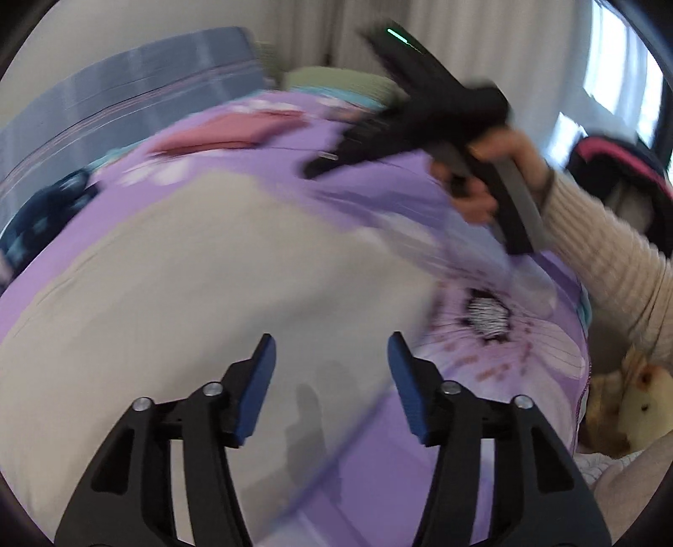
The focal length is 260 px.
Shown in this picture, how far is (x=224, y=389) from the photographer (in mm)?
74

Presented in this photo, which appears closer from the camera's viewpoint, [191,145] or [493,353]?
[493,353]

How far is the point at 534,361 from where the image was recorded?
15.6cm

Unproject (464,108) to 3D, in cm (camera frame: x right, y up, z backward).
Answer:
(8.1, 10.2, -12.2)

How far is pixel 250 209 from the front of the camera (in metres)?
0.231

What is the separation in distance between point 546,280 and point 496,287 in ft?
0.281

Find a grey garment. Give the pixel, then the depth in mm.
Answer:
(210,274), 184 mm

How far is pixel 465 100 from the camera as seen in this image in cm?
12.1

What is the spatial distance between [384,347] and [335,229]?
0.108m

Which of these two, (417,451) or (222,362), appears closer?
(417,451)

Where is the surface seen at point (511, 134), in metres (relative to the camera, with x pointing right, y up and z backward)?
(0.127, 0.099, -0.133)

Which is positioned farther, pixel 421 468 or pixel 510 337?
pixel 510 337

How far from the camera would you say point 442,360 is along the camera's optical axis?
160mm

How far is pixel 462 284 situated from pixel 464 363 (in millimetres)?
69

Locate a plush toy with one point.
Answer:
[639,404]

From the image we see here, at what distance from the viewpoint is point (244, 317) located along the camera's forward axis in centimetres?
16.5

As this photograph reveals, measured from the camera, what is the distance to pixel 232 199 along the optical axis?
24.2cm

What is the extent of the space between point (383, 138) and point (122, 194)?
13.48 inches

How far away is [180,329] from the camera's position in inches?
5.98
